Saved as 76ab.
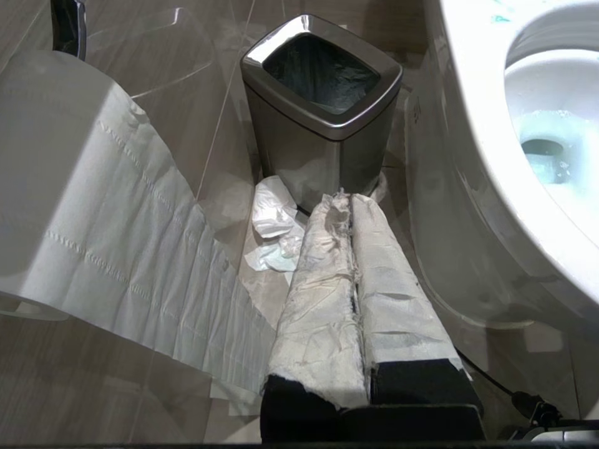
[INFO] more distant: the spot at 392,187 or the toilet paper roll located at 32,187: the spot at 392,187
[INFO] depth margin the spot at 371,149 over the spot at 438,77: 19.7 cm
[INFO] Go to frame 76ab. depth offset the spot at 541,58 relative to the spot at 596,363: -14.1 cm
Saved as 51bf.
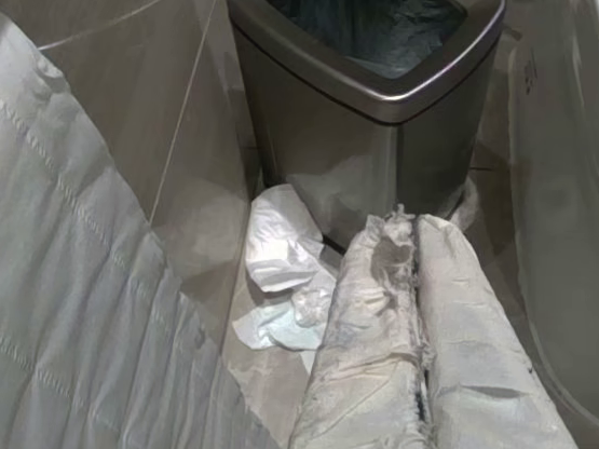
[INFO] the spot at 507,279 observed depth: 81.7 cm
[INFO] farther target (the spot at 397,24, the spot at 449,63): the spot at 397,24
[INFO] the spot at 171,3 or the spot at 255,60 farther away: the spot at 255,60
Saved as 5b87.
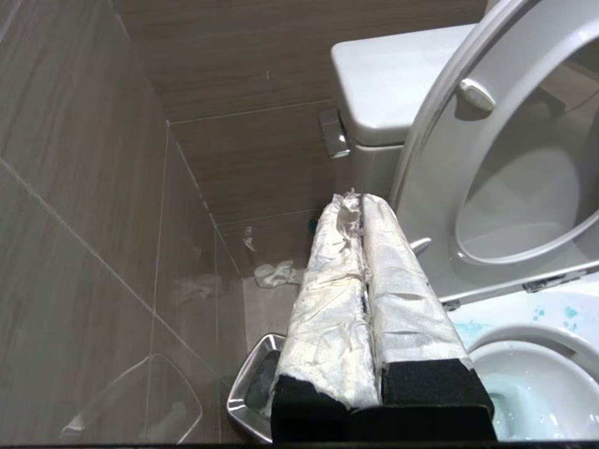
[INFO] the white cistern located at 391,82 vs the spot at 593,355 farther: the spot at 593,355
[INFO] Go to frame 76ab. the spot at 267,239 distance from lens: 82.1 cm
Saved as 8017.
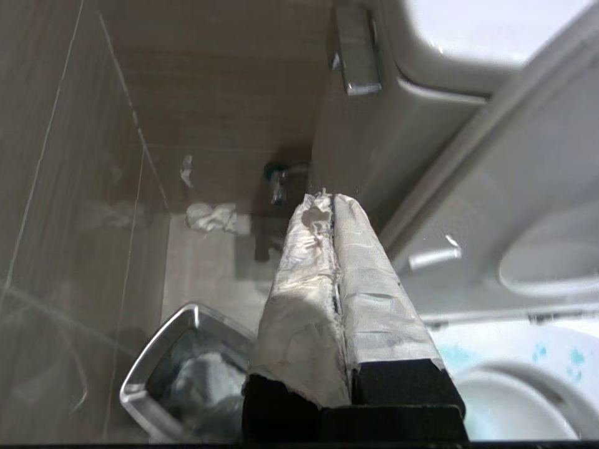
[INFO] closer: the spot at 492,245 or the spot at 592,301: the spot at 492,245
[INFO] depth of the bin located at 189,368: 68.6 cm
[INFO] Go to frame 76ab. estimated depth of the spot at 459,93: 43.4 cm
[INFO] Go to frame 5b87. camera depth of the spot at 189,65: 64.7 cm
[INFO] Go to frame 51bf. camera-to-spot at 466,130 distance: 70.3 cm
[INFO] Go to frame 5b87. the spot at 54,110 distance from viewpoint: 36.7 cm
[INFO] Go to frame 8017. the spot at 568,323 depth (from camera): 53.1 cm
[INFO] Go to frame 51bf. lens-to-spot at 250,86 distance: 71.6 cm
